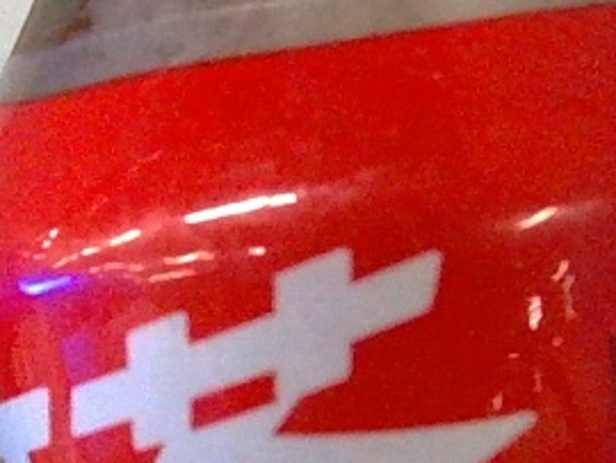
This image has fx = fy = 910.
From the camera, how far is point (439, 425)?
a) 2.1 cm
b) 8.8 cm
c) 3.3 cm
d) 5.4 cm
d
If I'm looking through this camera, how far away is point (443, 450)?
a) 3.2 cm
b) 1.8 cm
c) 5.4 cm
d) 9.4 cm
c
camera to point (14, 92) distance pls
a) 3.5 cm
b) 13.6 cm
c) 6.9 cm
d) 27.0 cm
c
